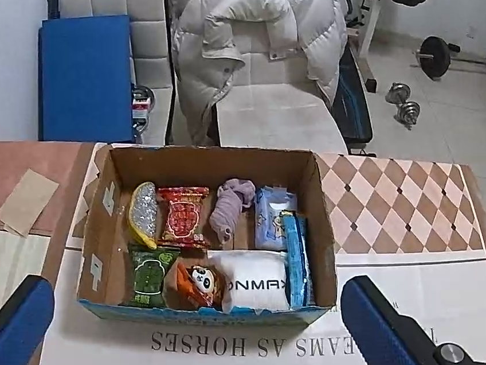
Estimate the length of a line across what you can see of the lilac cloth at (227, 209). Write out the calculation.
Physical span ≈ 10.3 cm
Opposite edges: (214, 231), (246, 179)
Span in pixels = √((246 - 214)² + (231 - 179)²) = 61 px
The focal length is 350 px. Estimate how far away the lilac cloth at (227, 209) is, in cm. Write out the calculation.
Depth = focal length · physical span / span in pixels = 350 · 10.3 / 61 = 59.1 cm
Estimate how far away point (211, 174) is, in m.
0.600
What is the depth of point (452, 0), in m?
1.737
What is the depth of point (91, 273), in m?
0.479
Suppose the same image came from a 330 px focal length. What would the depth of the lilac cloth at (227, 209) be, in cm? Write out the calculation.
Depth = focal length · physical span / span in pixels = 330 · 10.3 / 61 = 55.7 cm
